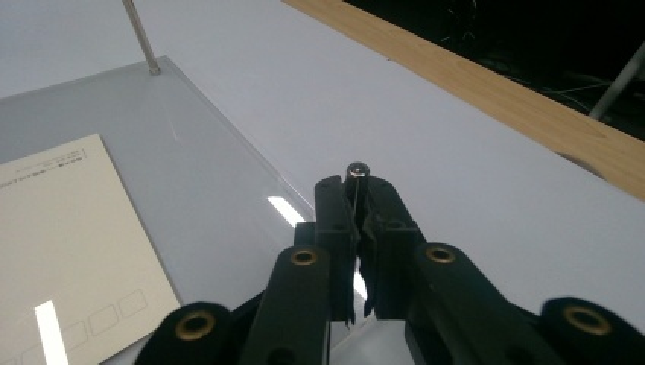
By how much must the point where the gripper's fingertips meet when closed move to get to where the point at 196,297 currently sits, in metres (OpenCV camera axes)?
(-0.059, 0.040, 0.021)

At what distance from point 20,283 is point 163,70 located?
0.575 feet

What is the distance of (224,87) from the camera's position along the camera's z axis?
0.793 feet

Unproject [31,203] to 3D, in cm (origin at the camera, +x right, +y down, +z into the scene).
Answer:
(-14.3, 1.0, 16.2)

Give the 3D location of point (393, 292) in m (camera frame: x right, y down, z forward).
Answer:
(0.017, 0.026, 0.079)

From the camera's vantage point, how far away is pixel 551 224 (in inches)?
6.52

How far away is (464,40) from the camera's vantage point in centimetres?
158.5

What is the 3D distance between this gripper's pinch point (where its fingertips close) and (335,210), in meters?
0.026

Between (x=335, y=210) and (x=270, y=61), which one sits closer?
(x=335, y=210)

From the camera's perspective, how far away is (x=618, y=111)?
1444mm

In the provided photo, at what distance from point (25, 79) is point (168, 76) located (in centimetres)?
10.0

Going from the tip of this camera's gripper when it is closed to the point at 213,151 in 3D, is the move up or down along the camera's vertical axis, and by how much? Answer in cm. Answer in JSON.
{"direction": "up", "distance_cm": 2.5}

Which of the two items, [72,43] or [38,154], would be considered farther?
[72,43]

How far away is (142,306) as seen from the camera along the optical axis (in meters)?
0.130

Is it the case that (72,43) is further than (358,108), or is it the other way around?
(72,43)

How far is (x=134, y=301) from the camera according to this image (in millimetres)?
131

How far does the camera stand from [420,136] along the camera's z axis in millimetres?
210

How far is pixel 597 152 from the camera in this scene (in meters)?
0.236

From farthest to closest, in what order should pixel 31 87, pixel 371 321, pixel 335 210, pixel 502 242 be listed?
pixel 31 87, pixel 502 242, pixel 371 321, pixel 335 210

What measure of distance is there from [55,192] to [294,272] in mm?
166

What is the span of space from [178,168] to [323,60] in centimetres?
15.4

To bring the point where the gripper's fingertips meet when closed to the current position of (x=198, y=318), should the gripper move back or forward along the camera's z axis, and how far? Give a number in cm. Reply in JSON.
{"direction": "back", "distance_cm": 5.4}

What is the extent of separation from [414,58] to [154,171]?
262 mm

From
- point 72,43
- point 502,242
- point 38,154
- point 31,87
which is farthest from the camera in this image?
point 72,43

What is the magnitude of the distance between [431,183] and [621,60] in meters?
1.671

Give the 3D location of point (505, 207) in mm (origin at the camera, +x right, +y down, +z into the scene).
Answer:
(96, 13, 172)

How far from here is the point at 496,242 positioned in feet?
0.514
